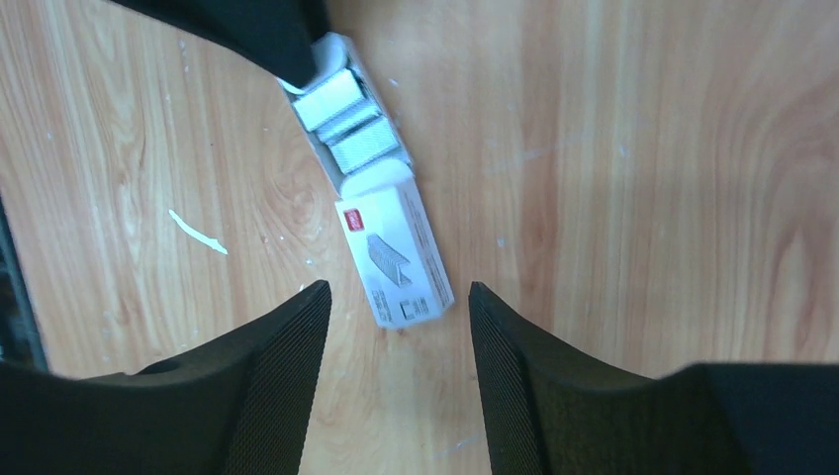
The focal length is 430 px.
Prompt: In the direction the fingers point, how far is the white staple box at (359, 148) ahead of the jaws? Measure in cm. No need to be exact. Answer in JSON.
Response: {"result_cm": 5}

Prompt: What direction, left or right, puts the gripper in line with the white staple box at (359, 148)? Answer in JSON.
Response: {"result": "left"}

